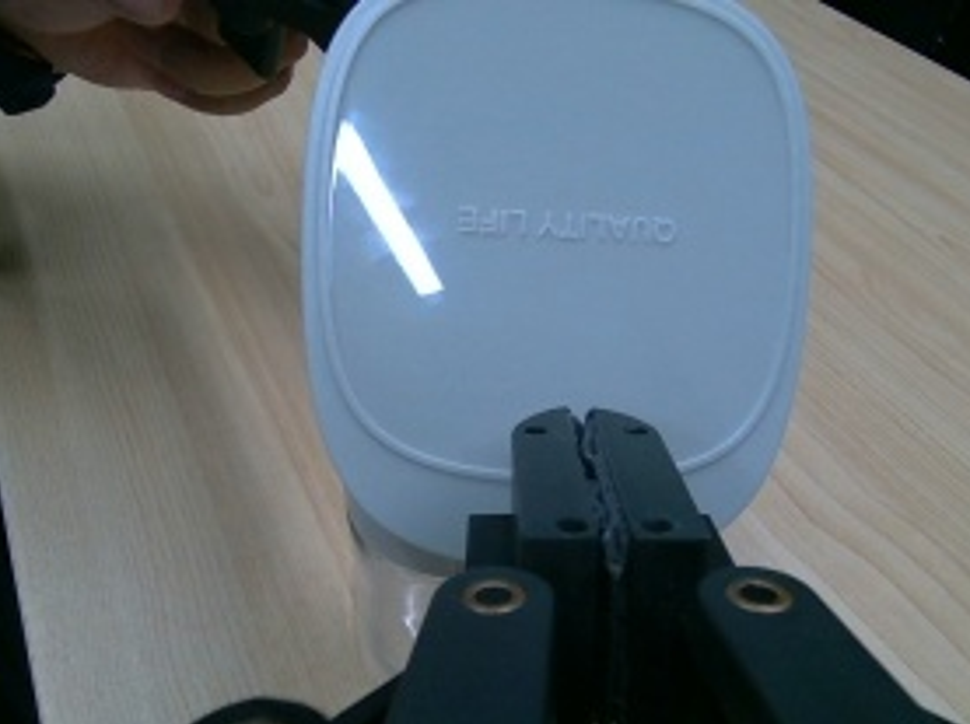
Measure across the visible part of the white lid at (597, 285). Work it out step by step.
True size: about 8.6 cm
Edges: (306, 285), (803, 285)
Apparent size = 803 - 306 = 497 px
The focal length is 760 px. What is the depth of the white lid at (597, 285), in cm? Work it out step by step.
Depth = focal length * true size / apparent size = 760 * 8.6 / 497 = 13.2 cm
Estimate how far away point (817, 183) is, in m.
0.411
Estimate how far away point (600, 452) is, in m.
0.103
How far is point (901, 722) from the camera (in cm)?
5.5
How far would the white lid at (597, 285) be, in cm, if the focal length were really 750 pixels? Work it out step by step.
Depth = focal length * true size / apparent size = 750 * 8.6 / 497 = 13.0 cm
